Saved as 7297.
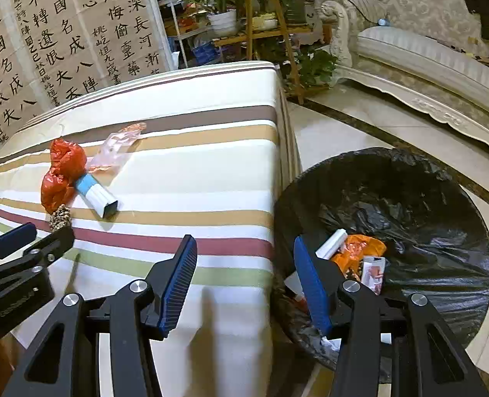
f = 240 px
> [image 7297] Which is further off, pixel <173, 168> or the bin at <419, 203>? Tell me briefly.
I think the bin at <419, 203>.
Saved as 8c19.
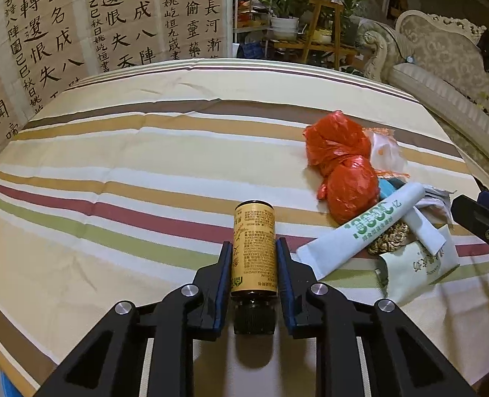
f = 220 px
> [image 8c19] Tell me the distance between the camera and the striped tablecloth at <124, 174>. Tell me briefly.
Estimated at 16.9 cm.
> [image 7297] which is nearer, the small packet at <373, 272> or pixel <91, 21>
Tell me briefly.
Pretty sure it's the small packet at <373, 272>.
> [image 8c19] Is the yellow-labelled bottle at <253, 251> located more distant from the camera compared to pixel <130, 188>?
No
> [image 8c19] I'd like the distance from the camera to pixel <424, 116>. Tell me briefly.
It's about 25.4 cm away.
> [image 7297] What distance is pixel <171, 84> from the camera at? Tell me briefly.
Pixel <171, 84> sits about 33.8 cm away.
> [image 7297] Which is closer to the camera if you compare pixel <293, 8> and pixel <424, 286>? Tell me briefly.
Pixel <424, 286>, I think.
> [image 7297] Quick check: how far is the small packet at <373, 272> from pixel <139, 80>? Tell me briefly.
About 50.5 cm, straight-line.
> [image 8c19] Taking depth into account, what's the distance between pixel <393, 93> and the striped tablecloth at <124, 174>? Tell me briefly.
~42.0 cm
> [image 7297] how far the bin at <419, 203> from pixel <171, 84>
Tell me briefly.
The distance is about 42.0 cm.
